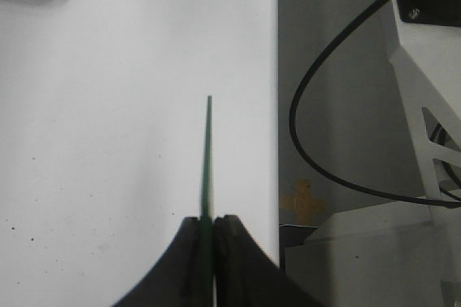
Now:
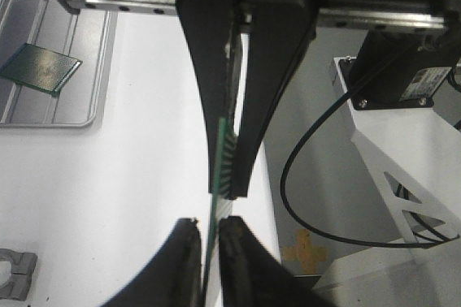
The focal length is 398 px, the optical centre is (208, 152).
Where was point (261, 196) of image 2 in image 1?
[264, 110]
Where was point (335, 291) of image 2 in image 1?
[331, 245]
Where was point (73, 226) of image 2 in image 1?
[14, 115]
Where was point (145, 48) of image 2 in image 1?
out of view
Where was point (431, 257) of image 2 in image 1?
[454, 219]
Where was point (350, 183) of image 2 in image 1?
[364, 137]
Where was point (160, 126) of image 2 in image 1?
[146, 8]
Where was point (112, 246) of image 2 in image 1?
[61, 147]
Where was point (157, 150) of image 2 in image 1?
[137, 37]
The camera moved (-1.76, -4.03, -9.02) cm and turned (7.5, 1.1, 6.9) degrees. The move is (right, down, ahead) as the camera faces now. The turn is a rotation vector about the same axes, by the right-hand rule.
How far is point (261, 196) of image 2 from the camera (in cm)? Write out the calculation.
Same point in image 1: (264, 110)
Lens distortion: small
With the camera's turn undone = (264, 110) rotated by (-7.5, -1.1, -6.9) degrees = (254, 156)
Disparity in y = 156 − 196 = -40 px
Pixels from centre = 156 − 152 = 4 px
Depth = (focal length × move down − pixels from centre × move ahead) / disparity = (398 × (-4.03) − 4 × (-9.02)) / (-40) = (-1603.94 − (-36.08)) / (-40) = -1567.86 / (-40) = 39.2 cm
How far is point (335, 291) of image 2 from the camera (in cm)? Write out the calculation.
Same point in image 1: (331, 245)
Lens distortion: small
With the camera's turn undone = (331, 245) rotated by (-7.5, -1.1, -6.9) degrees = (341, 285)
Disparity in x = 341 − 335 = 6 px, too small to triangulate
Depth by eye ≈ 74.0 cm
